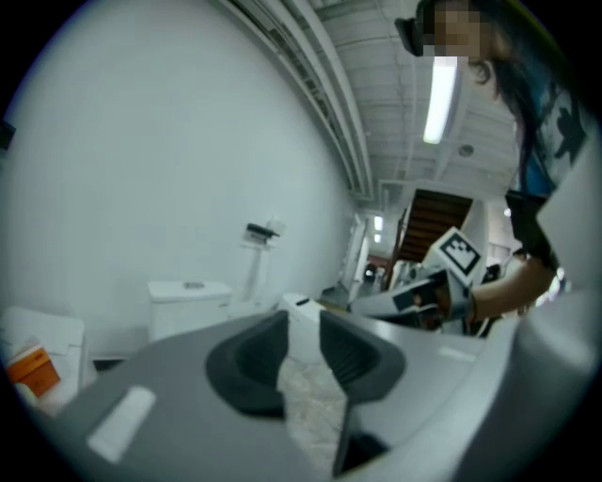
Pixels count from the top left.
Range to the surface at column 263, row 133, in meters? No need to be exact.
~0.9 m
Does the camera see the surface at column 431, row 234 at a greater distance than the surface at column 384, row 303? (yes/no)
yes
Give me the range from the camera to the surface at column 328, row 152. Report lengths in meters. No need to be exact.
~1.8 m
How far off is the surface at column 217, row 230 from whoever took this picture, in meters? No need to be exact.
~0.8 m
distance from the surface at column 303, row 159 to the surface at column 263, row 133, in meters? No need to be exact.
~0.6 m
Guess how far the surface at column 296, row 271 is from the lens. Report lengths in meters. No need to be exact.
~1.7 m
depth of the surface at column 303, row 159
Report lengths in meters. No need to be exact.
~1.4 m
